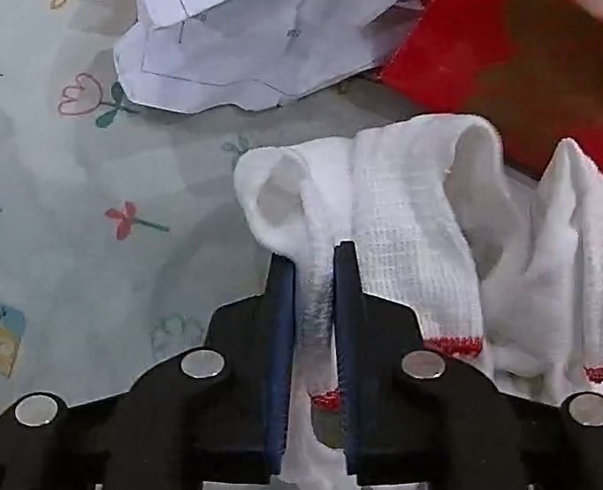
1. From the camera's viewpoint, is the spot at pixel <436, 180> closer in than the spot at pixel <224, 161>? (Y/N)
Y.
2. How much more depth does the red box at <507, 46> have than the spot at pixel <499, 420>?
6.7 centimetres.
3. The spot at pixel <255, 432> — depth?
7.7 centimetres.
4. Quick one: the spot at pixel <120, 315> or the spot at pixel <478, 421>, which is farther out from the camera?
The spot at pixel <120, 315>.
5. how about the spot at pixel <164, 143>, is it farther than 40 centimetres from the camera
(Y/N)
N.
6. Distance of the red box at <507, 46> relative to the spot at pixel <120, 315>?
12.9 centimetres.
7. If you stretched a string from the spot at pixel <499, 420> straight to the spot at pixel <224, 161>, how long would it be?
10.6 centimetres.
